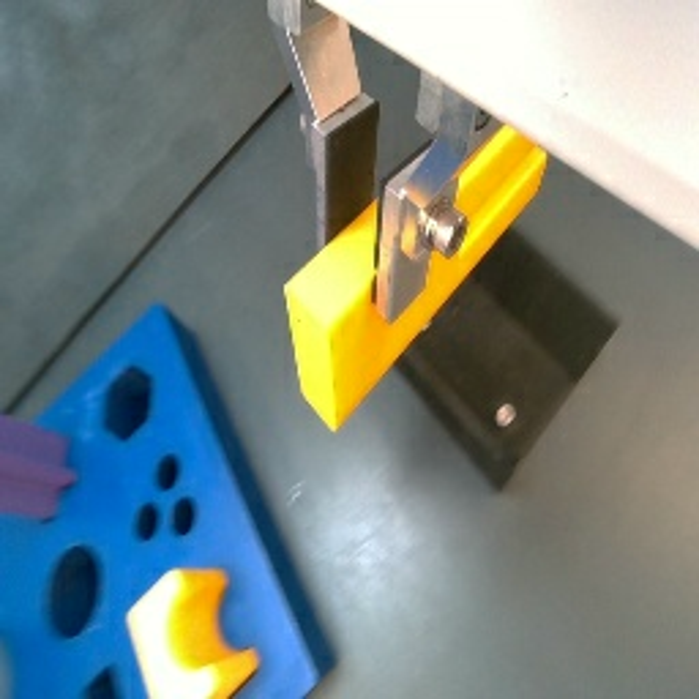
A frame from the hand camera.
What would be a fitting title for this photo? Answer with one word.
Grasping
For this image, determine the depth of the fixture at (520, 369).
The depth is 11.6 inches.
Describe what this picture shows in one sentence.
A metal gripper holds a yellow block above a dark grey surface with a black rectangular recess or holder, while a blue board with holes, a yellow curved piece and part of a purple piece are at the lower left.
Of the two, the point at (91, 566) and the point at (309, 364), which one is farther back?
The point at (91, 566) is the more distant one.
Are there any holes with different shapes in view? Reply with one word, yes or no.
Yes
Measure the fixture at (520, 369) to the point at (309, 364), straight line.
They're about 7.6 inches apart.
